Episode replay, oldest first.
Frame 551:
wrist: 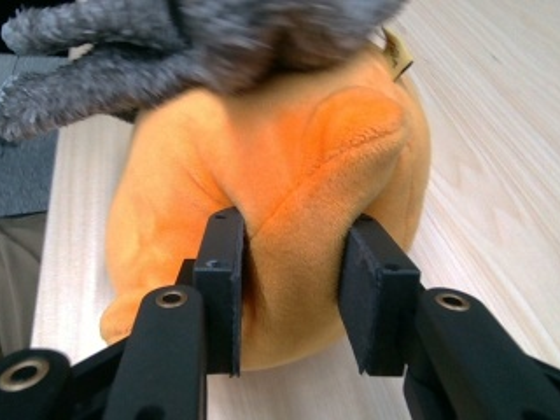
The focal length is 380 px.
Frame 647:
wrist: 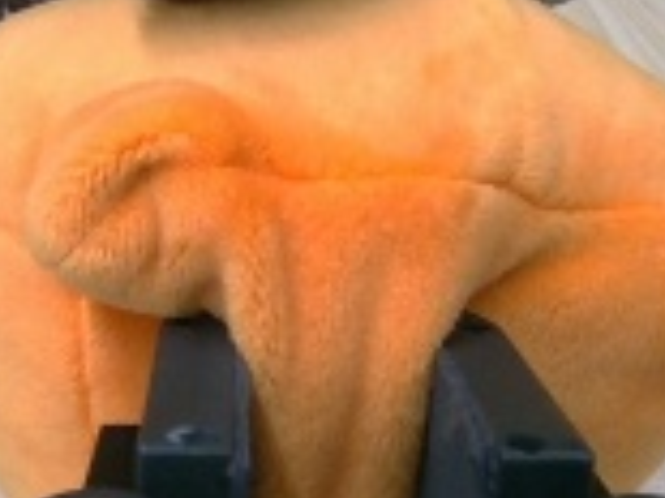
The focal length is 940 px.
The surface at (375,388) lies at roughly 8.7 cm from the camera.
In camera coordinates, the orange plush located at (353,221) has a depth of 8.6 cm.
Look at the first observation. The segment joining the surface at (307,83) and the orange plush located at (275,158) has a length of 2.2 cm.
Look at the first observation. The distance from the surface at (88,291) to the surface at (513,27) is 41.5 cm.
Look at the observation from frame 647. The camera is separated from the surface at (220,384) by 7.8 cm.
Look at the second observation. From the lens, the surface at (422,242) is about 8.7 cm away.
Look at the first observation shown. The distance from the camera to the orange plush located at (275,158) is 9.2 cm.
